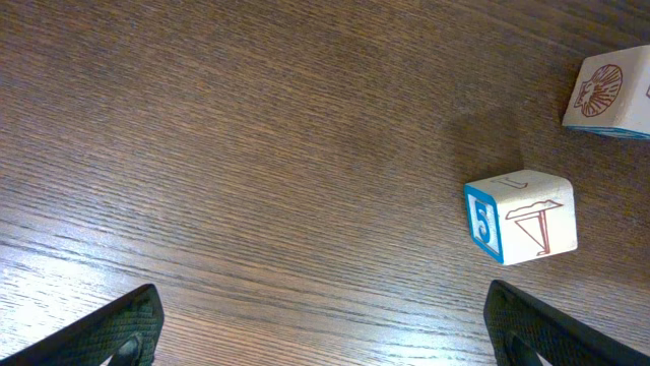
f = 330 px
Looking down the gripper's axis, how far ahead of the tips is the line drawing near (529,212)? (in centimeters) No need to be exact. 4 cm.
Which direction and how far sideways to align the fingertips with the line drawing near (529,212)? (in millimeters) 81 mm to the right.
